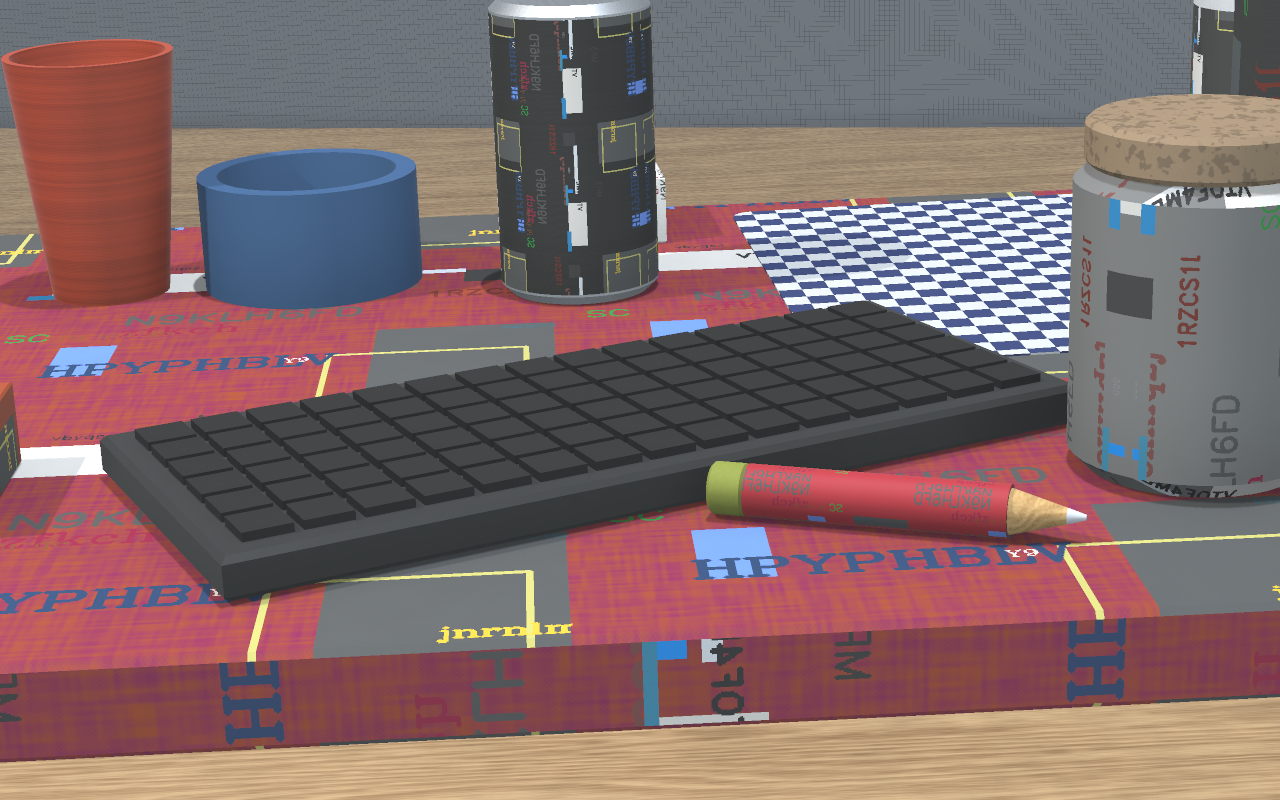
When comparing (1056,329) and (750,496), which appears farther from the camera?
(1056,329)

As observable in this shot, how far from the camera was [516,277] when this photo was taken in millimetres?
975

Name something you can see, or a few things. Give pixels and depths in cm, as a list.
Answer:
- cup [98,163]: 96.7 cm
- can [574,148]: 94.6 cm

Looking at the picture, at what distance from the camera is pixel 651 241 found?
97.9cm

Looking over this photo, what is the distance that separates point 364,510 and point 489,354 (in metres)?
0.215

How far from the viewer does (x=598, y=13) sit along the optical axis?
93.3 cm

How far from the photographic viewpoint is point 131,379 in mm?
890

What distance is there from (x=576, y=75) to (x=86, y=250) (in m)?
0.219

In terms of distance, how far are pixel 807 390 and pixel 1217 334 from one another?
143 millimetres

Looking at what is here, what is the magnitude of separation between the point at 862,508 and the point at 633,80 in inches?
11.67

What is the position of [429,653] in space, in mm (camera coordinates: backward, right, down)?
(-645, -57, 69)

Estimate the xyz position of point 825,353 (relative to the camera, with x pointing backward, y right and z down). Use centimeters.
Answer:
(-83.2, 6.5, -1.6)

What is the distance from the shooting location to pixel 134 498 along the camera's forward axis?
751 mm

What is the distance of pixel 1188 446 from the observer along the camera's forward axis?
724 mm

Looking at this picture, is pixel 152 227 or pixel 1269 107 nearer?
pixel 1269 107

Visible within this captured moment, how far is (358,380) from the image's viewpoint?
87.9 cm

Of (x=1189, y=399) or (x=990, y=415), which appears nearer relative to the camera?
(x=1189, y=399)

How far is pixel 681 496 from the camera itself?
0.737 m
